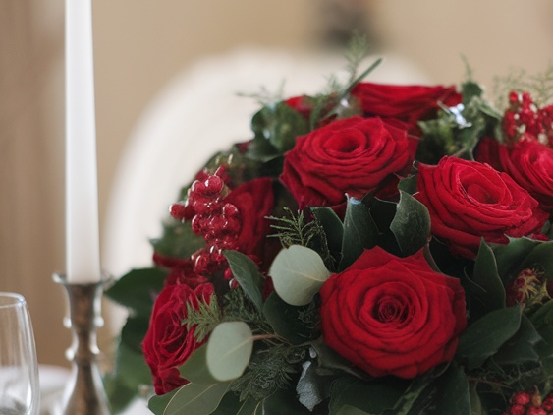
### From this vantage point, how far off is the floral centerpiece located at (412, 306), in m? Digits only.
0.997

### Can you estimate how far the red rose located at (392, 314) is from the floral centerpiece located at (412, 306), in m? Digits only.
0.011

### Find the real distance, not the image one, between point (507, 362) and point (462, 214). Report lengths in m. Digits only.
0.086

